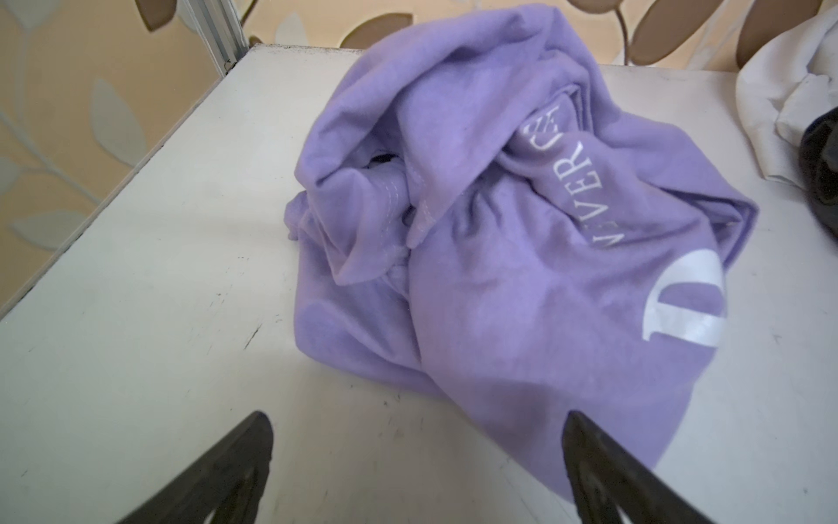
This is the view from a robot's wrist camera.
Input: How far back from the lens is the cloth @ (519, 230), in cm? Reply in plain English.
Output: 12.2 cm.
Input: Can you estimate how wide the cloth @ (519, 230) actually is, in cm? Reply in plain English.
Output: 16.4 cm, roughly.
